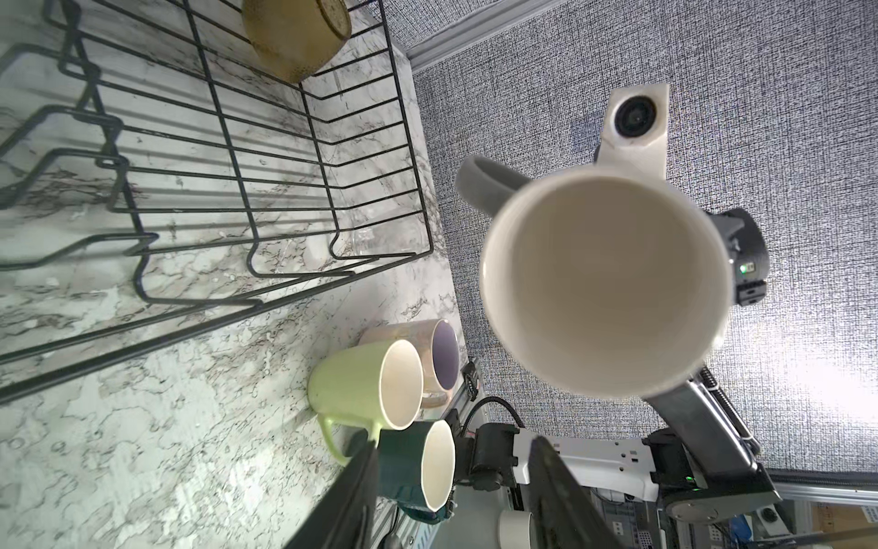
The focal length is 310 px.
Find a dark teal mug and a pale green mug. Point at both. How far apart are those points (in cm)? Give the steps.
Dark teal mug: at (416, 450), depth ≈ 31.7 cm
Pale green mug: at (367, 382), depth ≈ 28.7 cm
Offset in the image plane ≈ 8.6 cm
Depth offset = 31.7 - 28.7 = 3.0 cm
Total distance = √(offset in the image plane² + depth offset²) = √(8.6² + 3.0²) = 9.1 cm
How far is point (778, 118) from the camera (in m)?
0.552
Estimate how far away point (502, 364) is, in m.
0.822
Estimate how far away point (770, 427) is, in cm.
64.0
